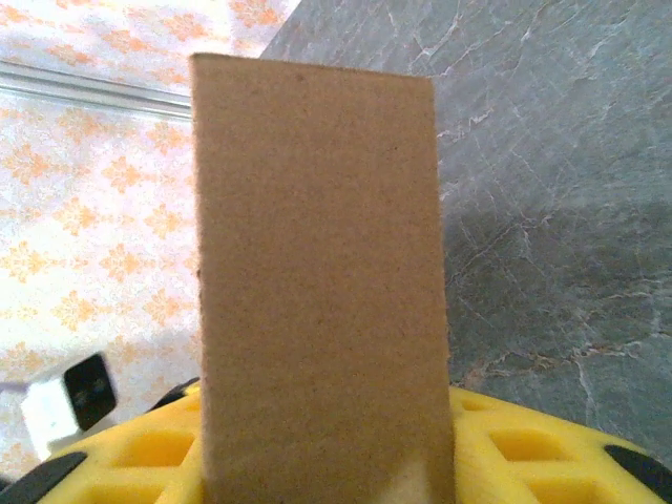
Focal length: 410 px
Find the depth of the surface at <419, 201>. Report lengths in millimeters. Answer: 69 mm
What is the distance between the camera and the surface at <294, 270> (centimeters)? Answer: 6 cm
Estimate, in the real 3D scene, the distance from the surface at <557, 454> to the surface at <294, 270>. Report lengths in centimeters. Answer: 5 cm
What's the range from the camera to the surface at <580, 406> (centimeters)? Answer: 17 cm
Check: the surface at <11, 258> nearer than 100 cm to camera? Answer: Yep
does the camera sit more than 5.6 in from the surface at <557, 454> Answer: Nope
